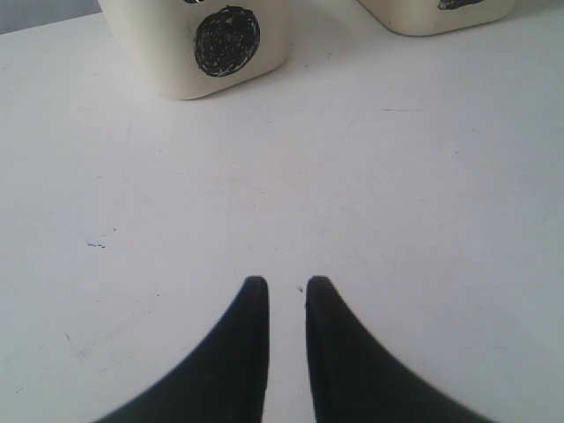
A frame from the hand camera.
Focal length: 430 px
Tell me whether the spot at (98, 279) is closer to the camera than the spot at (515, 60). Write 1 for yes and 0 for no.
1
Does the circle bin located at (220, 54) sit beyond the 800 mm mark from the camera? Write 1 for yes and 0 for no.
0
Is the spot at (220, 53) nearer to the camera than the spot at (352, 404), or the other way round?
the spot at (352, 404)
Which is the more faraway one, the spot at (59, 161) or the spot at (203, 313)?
the spot at (59, 161)
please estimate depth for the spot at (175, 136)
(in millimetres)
389 mm
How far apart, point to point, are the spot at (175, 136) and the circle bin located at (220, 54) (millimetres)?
87 mm
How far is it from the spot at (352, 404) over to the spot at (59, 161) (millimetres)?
377 mm
